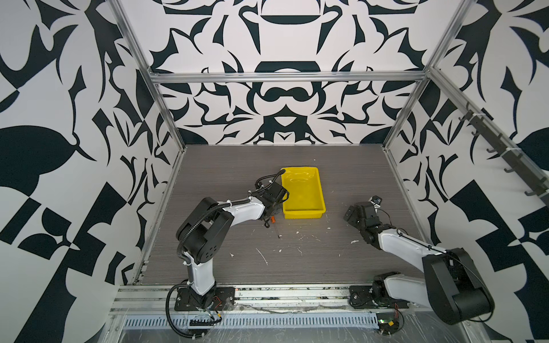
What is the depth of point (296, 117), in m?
1.143
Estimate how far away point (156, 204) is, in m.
1.018
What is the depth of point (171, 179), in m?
1.154
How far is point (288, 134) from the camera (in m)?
1.232
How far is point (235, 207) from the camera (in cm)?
56.8
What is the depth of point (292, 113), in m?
1.125
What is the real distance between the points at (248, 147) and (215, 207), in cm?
75.9
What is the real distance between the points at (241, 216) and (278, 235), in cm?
34.8
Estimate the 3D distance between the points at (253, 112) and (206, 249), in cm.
78.7
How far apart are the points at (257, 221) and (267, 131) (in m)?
0.511
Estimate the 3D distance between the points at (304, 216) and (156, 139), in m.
0.789
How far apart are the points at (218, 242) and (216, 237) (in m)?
0.030
